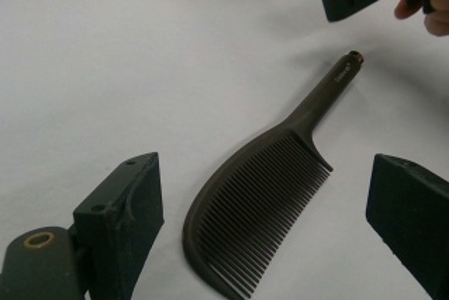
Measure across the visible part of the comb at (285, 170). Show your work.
Physical size ~ 5.2 cm
Edge pixels: (244, 144), (315, 190)
Size in the image = sqrt((315 - 244)**2 + (190 - 144)**2) = 85 px
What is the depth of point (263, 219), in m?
0.17
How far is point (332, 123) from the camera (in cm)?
23.0
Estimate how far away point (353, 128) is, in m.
0.23
